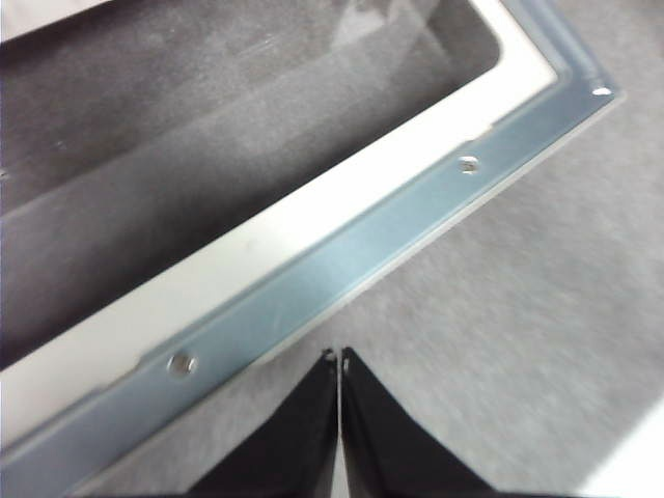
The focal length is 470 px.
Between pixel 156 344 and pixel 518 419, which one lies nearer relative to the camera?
pixel 156 344

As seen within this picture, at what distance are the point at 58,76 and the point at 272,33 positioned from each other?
0.301ft

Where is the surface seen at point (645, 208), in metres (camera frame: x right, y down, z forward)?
(0.163, -0.022, 0.253)

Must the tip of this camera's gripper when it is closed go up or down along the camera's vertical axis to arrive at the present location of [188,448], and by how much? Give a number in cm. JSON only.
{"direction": "down", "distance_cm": 4.4}

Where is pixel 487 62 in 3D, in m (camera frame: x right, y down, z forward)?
(0.077, -0.097, 0.246)

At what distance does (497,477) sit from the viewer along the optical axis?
0.20 metres

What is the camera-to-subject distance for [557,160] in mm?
245

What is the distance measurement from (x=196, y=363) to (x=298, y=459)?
0.252 feet

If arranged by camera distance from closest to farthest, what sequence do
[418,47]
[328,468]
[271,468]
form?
[271,468], [328,468], [418,47]

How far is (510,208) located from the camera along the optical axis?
231mm

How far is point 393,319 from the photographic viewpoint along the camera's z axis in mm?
204

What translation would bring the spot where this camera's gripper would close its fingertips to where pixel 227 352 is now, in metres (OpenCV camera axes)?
(-0.035, 0.002, 0.022)

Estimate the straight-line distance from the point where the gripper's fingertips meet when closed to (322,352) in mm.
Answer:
71

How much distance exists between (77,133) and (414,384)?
0.560 ft

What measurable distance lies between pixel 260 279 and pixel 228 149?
0.07 m

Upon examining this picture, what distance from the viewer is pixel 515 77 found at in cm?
19.6

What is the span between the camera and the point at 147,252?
0.18 m

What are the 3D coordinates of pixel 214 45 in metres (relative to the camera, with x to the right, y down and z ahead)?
(-0.056, -0.091, 0.210)

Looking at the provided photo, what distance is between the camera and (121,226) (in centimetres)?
18.4

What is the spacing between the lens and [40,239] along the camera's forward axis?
176 millimetres

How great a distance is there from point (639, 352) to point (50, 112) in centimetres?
28.5

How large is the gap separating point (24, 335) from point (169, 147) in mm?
88

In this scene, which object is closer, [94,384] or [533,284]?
[94,384]

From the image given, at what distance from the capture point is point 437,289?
212 mm

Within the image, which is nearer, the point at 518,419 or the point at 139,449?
the point at 139,449

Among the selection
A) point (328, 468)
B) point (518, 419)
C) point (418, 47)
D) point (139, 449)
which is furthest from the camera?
point (418, 47)

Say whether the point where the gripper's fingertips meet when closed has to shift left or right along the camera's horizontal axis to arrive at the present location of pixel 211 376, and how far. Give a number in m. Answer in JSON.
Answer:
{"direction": "left", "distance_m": 0.039}
